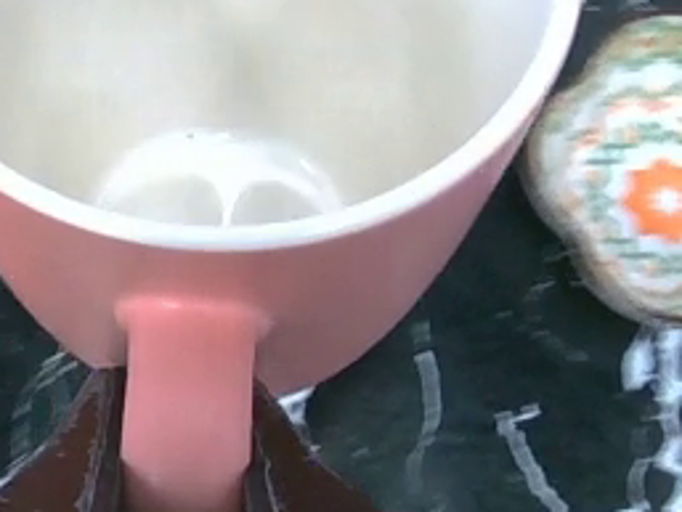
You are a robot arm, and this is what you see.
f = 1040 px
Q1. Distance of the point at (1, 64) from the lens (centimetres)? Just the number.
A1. 14.6

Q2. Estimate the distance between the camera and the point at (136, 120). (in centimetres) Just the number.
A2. 17.9

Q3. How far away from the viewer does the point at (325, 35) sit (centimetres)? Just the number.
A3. 17.0

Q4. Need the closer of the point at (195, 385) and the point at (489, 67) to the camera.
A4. point at (195, 385)

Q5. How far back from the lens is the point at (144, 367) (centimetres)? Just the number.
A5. 10.9

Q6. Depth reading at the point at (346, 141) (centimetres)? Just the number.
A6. 18.0

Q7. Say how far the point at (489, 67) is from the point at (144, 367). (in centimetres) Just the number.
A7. 6.0

